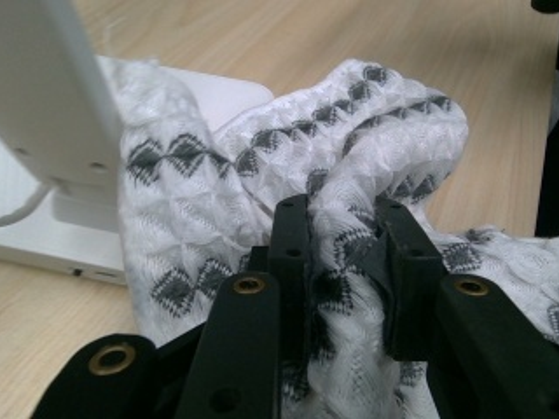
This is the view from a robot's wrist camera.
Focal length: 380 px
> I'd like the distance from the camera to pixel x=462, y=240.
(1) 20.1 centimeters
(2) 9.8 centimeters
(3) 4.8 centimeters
(2)
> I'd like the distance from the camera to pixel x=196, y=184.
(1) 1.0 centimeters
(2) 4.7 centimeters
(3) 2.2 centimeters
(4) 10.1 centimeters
(4)
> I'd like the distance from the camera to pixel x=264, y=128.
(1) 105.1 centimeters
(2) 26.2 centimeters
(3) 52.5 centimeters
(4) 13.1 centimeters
(4)
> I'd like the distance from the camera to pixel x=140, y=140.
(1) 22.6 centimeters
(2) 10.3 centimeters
(2)
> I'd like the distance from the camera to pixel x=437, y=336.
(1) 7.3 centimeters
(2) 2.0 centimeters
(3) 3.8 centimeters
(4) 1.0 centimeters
(1)
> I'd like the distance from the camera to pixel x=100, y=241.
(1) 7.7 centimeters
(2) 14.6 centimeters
(2)
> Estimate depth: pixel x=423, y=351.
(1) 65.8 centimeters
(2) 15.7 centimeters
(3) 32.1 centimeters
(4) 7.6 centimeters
(4)
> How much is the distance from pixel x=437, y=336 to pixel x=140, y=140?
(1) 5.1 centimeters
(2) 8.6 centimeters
(2)
